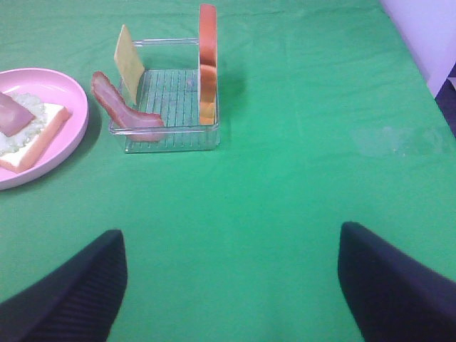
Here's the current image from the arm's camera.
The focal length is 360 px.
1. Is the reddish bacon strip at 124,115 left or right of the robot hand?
left
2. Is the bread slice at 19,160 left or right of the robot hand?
left
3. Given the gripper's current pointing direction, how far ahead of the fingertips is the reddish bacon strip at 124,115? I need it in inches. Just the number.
13.2
